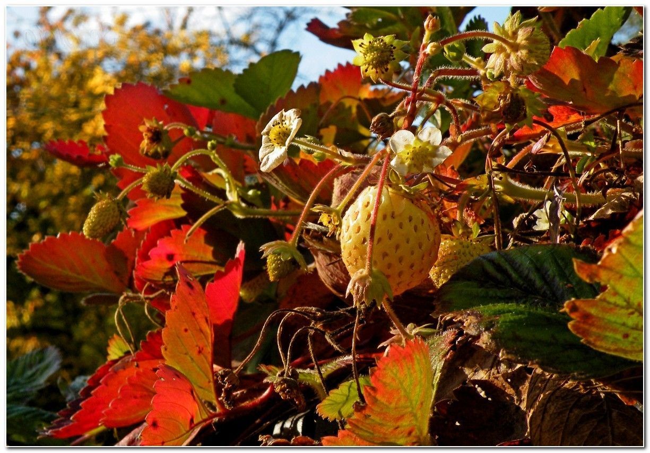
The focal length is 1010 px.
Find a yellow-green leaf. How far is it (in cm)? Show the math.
Position in the image: (616, 301)
Edge pixels: (604, 351), (642, 211)
Apparent span = √((642 − 604)² + (351 − 211)²) = 145 px
True span ≈ 3.0 cm
Depth = focal length × true span / apparent span = 1010 × 3.0 / 145 = 20.9 cm
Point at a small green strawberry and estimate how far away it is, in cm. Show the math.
Position in the image: (454, 257)
Edge pixels: (430, 276), (476, 241)
Apparent span = √((476 − 430)² + (276 − 241)²) = 58 px
True span ≈ 1.5 cm
Depth = focal length × true span / apparent span = 1010 × 1.5 / 58 = 26.1 cm
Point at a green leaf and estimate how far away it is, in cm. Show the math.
Position in the image: (539, 340)
Edge pixels: (465, 314), (632, 366)
Apparent span = √((632 − 465)² + (366 − 314)²) = 175 px
True span ≈ 3.8 cm
Depth = focal length × true span / apparent span = 1010 × 3.8 / 175 = 21.9 cm
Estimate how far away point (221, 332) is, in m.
0.297
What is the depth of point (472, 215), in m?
0.267
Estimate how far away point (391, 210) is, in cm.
23.5
